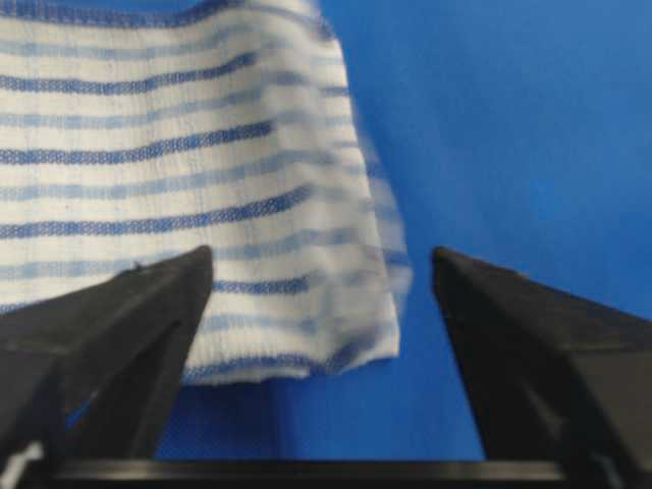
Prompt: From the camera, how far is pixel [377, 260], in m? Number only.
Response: 0.222

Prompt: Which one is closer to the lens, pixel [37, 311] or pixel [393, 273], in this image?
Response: pixel [37, 311]

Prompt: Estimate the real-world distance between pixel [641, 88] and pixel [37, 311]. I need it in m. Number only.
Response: 0.247

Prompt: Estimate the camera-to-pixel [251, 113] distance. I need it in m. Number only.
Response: 0.234

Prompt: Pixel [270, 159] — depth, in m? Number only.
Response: 0.230

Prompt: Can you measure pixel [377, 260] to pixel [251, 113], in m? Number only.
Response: 0.070

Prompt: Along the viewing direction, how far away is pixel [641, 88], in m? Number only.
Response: 0.263

